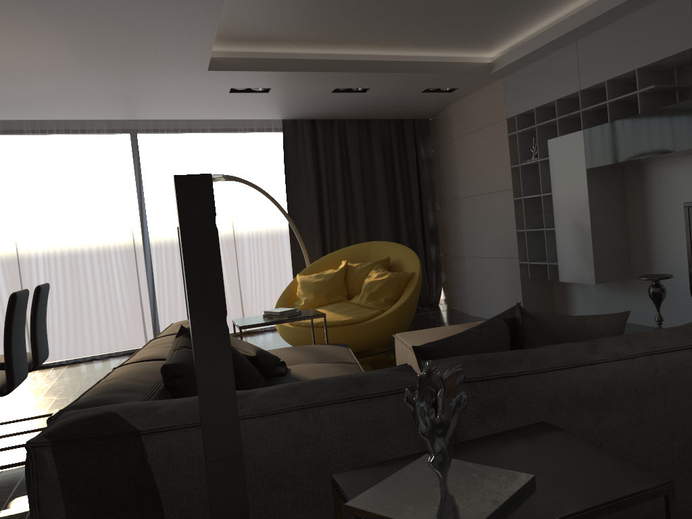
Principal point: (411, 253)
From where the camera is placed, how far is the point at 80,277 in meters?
6.38

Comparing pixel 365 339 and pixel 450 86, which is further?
pixel 450 86

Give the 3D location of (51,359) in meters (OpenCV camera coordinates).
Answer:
(-3.78, 1.12, 6.25)

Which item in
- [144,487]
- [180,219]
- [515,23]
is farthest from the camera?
[515,23]

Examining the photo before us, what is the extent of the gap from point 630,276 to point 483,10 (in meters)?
2.49

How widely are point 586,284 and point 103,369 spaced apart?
4.78m

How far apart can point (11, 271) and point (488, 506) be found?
653 centimetres

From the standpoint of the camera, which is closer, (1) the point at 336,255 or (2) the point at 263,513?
(2) the point at 263,513

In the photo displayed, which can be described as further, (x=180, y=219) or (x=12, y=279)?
(x=12, y=279)

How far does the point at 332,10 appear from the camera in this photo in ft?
13.8

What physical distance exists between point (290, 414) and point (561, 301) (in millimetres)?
4782

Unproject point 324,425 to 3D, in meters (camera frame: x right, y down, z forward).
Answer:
(-0.24, 0.47, 1.62)

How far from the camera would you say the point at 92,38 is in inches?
149

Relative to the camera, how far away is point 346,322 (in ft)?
16.8

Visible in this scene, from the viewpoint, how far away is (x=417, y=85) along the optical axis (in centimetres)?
587

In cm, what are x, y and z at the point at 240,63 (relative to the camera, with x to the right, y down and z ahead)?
(-138, -154, 481)

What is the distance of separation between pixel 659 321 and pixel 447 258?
144 inches

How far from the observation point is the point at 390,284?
5.38 metres

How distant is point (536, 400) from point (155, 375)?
4.55ft

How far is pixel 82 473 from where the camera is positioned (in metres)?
1.48

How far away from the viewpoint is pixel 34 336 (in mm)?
3964

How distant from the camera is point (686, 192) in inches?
176

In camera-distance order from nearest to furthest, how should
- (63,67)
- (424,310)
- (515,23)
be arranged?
(63,67) < (515,23) < (424,310)
